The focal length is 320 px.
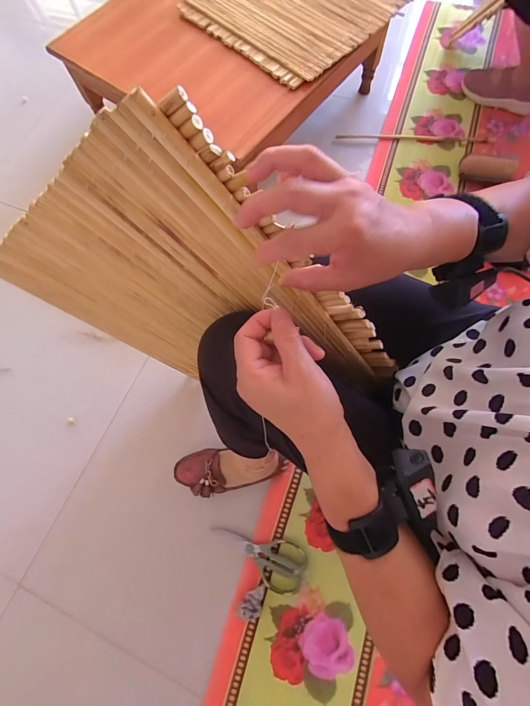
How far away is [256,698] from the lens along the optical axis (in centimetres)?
64.3

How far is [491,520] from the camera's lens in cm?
23.4

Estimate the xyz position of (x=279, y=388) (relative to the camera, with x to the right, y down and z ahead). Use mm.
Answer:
(11, 26, 245)

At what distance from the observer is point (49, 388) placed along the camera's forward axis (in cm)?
84.4

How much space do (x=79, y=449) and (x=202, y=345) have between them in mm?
584

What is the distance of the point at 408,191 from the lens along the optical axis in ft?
3.036

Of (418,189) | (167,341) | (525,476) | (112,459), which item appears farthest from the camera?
(418,189)

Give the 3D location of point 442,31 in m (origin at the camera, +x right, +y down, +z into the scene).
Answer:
(0.631, -1.145, 1.073)

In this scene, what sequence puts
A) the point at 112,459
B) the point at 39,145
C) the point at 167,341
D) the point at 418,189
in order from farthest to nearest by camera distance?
the point at 39,145, the point at 418,189, the point at 112,459, the point at 167,341

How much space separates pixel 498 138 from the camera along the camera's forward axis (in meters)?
0.948

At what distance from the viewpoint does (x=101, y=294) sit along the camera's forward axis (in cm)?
49.0

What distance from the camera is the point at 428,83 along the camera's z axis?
1020 mm

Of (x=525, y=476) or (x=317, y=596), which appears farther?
(x=317, y=596)

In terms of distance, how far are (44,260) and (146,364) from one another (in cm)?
39.4

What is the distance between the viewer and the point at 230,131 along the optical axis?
0.739 meters

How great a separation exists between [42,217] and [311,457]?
1.195 ft

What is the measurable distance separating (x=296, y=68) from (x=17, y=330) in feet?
3.193

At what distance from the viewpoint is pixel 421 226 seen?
25.6 centimetres

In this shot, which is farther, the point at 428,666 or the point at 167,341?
the point at 167,341

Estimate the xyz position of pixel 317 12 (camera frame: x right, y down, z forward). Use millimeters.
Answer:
(136, -881, 787)

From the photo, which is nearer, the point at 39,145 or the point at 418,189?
the point at 418,189

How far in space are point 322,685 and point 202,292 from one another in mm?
767

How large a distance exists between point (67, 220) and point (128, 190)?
0.358 feet
